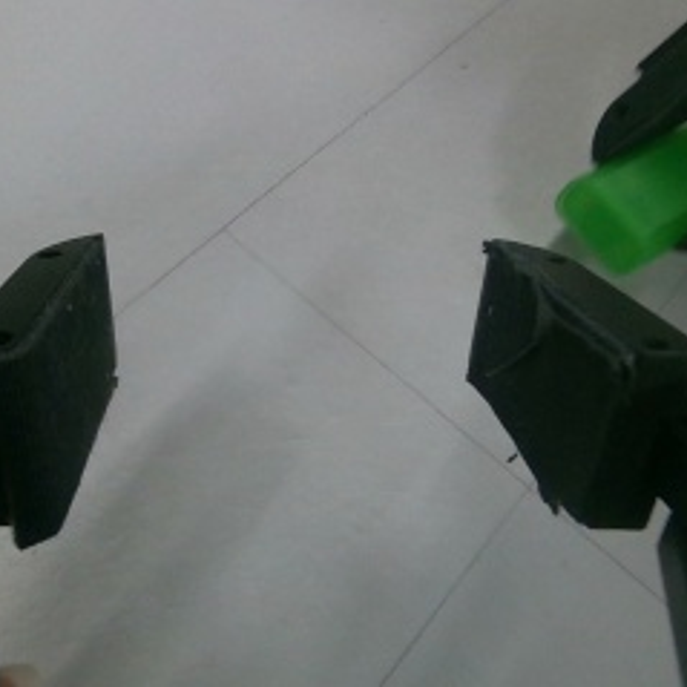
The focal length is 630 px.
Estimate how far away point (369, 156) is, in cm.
17.0
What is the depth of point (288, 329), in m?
0.146
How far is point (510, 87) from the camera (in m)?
0.183
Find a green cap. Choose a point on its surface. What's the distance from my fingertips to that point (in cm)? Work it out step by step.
Where the fingertips would meet: at (280, 315), depth ≈ 10.8 cm
Green cap: at (636, 205), depth ≈ 13.7 cm
Ahead = object depth - fingertip depth = 13.7 - 10.8 = 2.9 cm
Right of the fingertips ≈ 8.0 cm
Down from the fingertips ≈ -2.6 cm
Distance = √(ahead² + right² + down²) = √(2.9² + 8.0² + (-2.6)²) = 8.9 cm
